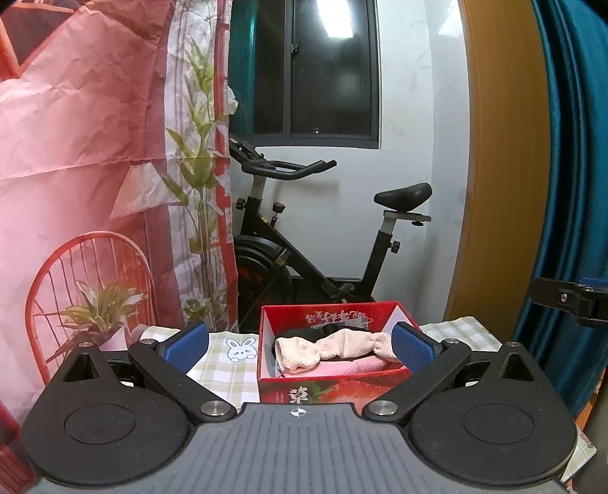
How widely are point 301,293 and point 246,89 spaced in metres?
1.270

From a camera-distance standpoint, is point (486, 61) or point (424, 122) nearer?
point (486, 61)

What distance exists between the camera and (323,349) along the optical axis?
0.480m

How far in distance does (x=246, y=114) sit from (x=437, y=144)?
110.8 cm

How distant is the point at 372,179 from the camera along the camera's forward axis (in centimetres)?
137.5

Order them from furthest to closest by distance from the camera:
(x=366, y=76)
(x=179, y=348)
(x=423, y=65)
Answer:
1. (x=366, y=76)
2. (x=423, y=65)
3. (x=179, y=348)

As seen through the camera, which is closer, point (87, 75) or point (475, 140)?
point (87, 75)

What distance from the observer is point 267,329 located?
558 mm

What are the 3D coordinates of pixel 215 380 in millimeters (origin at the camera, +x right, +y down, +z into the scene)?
(-177, 260, 542)

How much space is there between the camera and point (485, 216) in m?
0.738

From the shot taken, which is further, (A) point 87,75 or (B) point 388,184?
(B) point 388,184

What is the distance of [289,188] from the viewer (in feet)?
4.835

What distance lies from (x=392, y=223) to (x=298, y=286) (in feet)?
1.749

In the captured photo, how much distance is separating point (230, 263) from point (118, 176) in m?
0.673

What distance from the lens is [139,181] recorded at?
0.621 m

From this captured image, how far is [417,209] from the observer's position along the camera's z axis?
136.0 centimetres

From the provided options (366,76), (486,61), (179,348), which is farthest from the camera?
(366,76)

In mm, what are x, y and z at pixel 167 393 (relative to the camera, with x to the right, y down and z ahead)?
(-36, 37, 65)

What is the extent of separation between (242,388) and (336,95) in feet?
4.853

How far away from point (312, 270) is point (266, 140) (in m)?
0.806

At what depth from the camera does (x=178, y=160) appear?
77.0cm

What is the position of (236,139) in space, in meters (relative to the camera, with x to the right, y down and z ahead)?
(-0.288, -0.535, 1.199)

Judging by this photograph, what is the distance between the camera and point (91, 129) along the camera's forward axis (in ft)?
1.426
